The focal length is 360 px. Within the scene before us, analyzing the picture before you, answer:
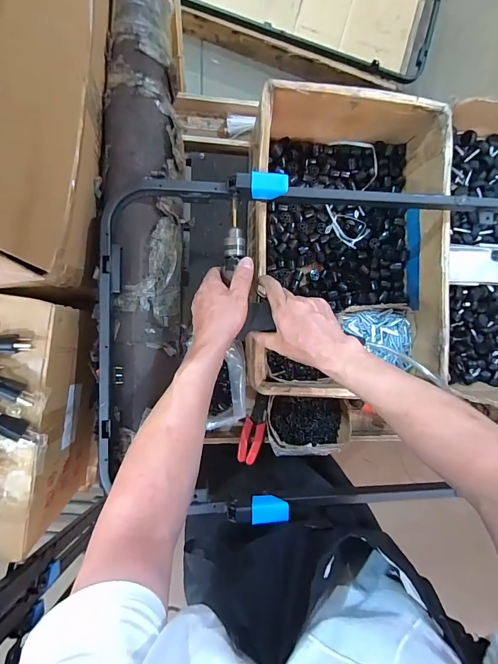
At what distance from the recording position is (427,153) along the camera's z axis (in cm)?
70.4

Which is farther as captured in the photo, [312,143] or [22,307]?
[312,143]

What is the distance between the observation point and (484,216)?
62.3cm

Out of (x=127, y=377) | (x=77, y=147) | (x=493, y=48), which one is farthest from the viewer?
(x=493, y=48)

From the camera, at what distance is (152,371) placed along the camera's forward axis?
1.856 ft

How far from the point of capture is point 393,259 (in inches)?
29.87

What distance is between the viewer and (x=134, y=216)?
1.821 ft

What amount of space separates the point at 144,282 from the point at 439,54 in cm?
167.5

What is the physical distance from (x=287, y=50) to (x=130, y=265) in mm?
1382

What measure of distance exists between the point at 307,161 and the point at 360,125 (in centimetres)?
11.7

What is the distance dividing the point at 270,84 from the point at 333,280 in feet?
1.21

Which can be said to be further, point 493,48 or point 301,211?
point 493,48

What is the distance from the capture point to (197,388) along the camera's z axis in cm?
46.3

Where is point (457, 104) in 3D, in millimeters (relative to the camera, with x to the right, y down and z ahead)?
(405, -442, 702)

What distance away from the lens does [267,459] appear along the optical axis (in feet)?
2.50

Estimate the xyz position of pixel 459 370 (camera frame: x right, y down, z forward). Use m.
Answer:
(0.464, 0.086, 0.799)

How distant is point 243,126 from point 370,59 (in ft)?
3.14

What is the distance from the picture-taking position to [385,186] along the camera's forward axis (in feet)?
2.52

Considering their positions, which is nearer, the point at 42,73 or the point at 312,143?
the point at 42,73

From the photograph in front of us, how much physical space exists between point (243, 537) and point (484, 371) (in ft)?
2.09

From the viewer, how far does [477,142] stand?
800mm

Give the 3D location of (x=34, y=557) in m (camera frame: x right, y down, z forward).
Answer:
(-0.304, 0.319, 0.511)

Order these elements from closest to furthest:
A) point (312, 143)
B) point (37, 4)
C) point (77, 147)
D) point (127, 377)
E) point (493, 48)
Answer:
point (37, 4) < point (77, 147) < point (127, 377) < point (312, 143) < point (493, 48)
